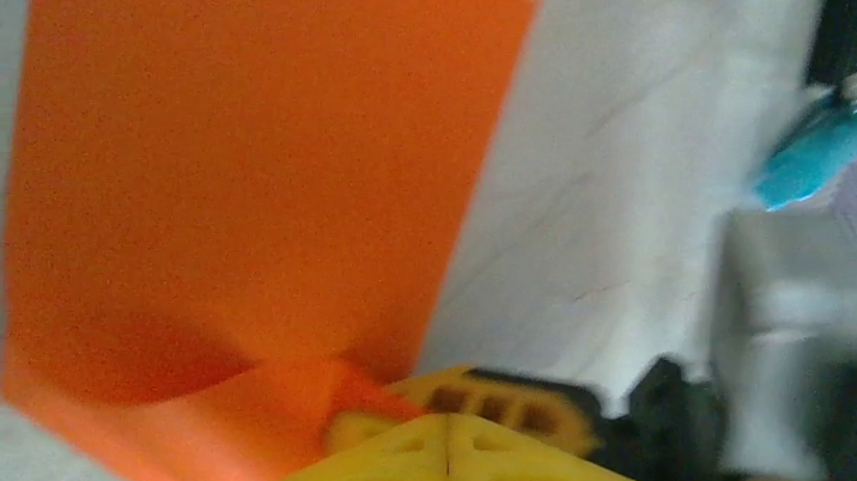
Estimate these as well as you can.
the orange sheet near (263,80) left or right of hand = left
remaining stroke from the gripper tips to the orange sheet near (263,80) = 38mm
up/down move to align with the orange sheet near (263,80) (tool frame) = up 53mm
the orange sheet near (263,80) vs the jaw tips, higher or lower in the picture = higher
